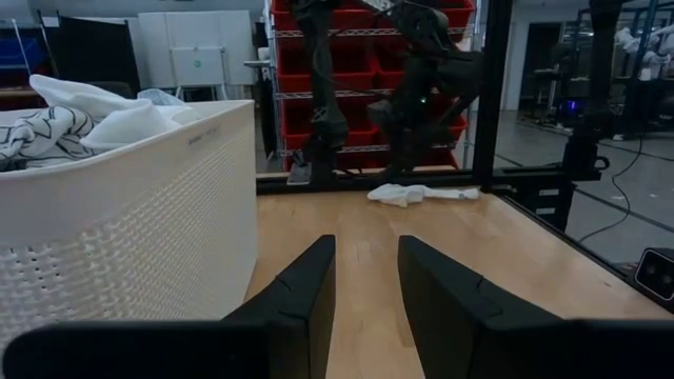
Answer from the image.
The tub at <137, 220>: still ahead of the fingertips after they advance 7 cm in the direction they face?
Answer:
No.
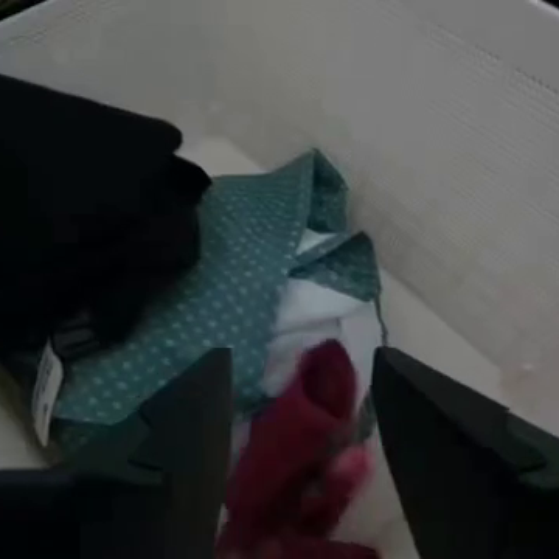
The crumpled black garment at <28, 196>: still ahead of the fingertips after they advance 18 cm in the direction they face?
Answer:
No.
